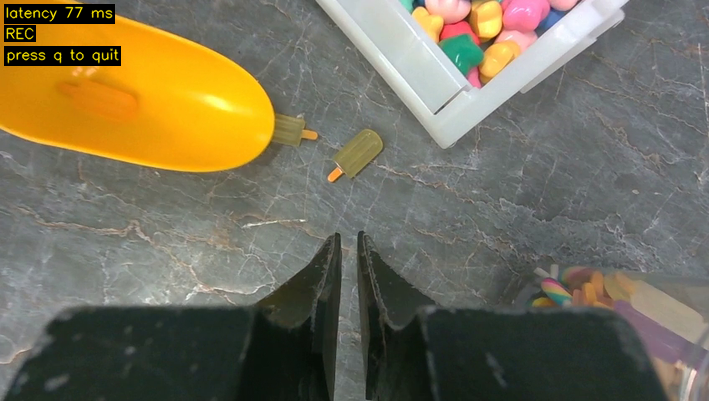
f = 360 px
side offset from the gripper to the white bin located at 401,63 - Right by 2.4 centimeters
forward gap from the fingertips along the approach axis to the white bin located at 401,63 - 7.1 centimeters
